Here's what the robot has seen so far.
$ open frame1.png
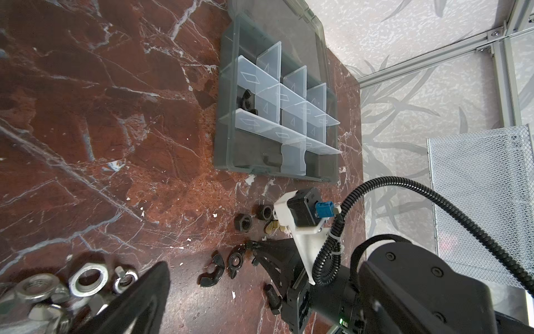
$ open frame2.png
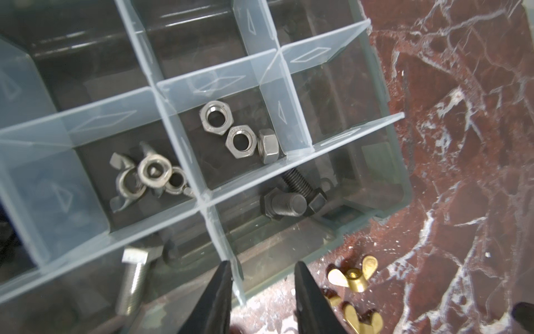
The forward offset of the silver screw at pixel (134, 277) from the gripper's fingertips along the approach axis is 2.3 cm.
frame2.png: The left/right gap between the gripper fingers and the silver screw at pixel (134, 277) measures 9.0 cm to the left.
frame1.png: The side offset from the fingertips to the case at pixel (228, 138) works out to 4.2 cm to the left.
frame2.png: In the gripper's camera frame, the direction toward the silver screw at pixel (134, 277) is down.
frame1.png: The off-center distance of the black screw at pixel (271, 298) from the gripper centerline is 1.2 cm to the right.
